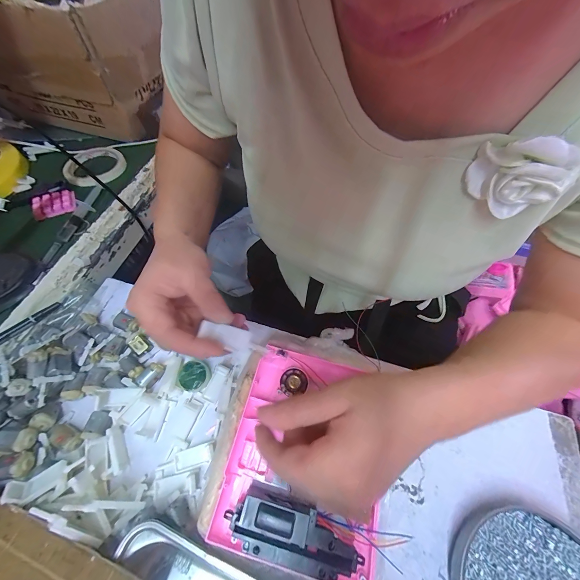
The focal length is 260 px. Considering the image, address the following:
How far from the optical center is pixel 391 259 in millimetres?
240

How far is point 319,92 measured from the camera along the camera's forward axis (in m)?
0.179

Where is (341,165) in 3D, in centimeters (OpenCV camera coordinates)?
(4.1, -9.9, 20.7)

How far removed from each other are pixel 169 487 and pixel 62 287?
0.275m

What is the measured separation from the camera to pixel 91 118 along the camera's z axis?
489 mm

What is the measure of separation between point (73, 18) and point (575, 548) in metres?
0.822

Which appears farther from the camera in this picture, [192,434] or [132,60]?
[132,60]

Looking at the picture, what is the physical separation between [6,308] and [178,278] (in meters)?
0.287

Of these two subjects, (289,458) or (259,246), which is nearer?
(289,458)

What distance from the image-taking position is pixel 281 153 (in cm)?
22.0

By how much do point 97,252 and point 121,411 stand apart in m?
0.227

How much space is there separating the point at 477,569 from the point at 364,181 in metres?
0.348

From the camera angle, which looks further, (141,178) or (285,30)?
(141,178)

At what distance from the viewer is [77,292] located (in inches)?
13.23

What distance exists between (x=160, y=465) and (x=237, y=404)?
101mm

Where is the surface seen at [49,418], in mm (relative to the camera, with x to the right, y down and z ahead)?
(-240, 128, 257)

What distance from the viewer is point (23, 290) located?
0.331 metres

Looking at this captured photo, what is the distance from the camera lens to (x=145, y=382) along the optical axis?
282 mm

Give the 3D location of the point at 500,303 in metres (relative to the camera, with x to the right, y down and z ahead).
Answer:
(0.530, 0.035, 0.650)

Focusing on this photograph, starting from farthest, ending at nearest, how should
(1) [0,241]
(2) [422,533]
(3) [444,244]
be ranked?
(1) [0,241]
(2) [422,533]
(3) [444,244]

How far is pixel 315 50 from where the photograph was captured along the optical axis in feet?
0.545

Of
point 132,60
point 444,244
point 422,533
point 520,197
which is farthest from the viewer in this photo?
point 132,60

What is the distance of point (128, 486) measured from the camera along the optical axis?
0.248m
